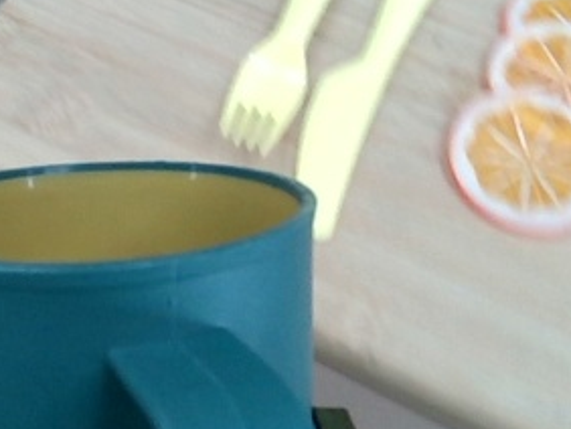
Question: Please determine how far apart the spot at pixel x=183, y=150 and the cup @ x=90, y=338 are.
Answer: 19.6 cm

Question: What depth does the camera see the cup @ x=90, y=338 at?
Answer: 10.1 cm

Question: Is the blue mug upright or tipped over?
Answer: The blue mug is upright, with its open rim facing up.

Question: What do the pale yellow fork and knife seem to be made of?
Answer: They seem to be made of plastic.

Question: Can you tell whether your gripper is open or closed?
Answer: No, my gripper's fingers aren't clearly visible in this view, so I can't tell whether it is open or closed.

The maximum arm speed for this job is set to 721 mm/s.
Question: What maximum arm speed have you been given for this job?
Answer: The maximum arm speed for this job is 721 mm/s.

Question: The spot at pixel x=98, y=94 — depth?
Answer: 30.0 cm

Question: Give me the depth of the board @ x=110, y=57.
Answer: 30.9 cm

